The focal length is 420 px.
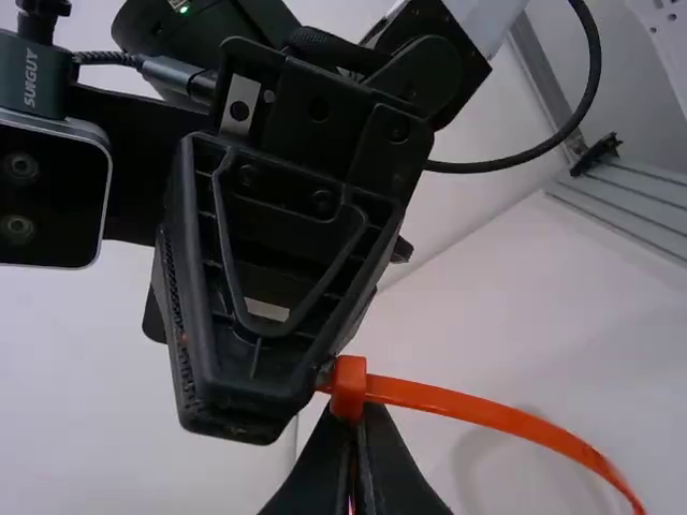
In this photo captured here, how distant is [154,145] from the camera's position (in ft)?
0.456

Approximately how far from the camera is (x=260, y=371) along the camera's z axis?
63mm

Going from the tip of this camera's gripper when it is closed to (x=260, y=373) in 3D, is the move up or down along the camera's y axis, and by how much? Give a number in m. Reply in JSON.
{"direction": "up", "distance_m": 0.018}

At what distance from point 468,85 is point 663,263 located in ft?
1.728

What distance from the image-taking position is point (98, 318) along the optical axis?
22.95 inches

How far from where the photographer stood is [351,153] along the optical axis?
13.4 centimetres

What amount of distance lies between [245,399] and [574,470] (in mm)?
500

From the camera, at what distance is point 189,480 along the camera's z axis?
0.550 m

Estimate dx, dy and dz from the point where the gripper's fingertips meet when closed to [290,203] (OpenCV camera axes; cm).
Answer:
(-1.8, -5.1, 2.6)

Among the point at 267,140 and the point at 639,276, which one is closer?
the point at 267,140

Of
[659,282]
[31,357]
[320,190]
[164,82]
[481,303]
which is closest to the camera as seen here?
[320,190]

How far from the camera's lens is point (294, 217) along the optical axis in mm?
115

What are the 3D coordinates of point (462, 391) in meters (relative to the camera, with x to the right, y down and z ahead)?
(0.164, 0.195, 0.628)

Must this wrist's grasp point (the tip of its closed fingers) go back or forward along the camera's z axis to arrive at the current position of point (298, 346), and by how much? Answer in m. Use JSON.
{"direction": "back", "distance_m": 0.023}

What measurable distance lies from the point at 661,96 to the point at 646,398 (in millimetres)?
621

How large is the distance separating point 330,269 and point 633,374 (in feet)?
1.744

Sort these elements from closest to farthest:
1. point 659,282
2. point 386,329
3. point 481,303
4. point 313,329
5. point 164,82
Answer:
1. point 313,329
2. point 164,82
3. point 659,282
4. point 481,303
5. point 386,329

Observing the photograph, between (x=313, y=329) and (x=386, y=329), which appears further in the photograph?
(x=386, y=329)

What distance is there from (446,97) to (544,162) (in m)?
0.834

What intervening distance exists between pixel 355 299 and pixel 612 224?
743mm

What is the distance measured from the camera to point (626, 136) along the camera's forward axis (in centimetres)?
82.9

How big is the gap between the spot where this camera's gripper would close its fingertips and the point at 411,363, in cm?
68.4

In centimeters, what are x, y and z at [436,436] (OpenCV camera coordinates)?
(11.9, 24.8, 59.3)

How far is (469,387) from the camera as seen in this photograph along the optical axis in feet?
2.049

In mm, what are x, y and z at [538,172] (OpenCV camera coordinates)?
(418, -201, 939)

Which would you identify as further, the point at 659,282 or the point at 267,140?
the point at 659,282

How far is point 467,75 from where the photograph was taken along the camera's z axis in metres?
0.221
